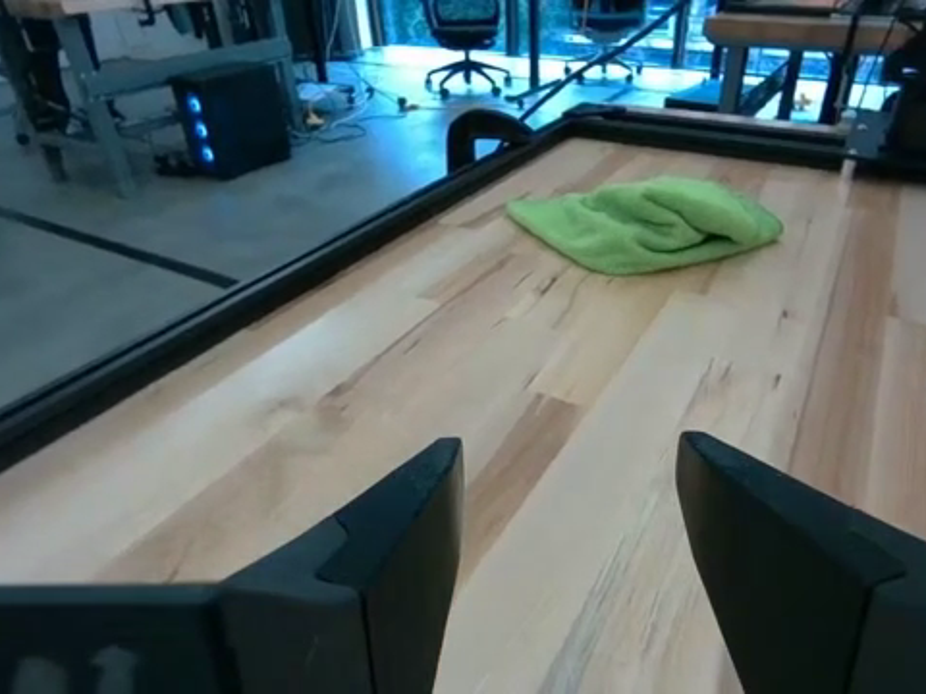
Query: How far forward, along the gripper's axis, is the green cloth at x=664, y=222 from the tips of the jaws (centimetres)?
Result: 35.2 centimetres
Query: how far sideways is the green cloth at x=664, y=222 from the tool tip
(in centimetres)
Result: right by 9.8 centimetres
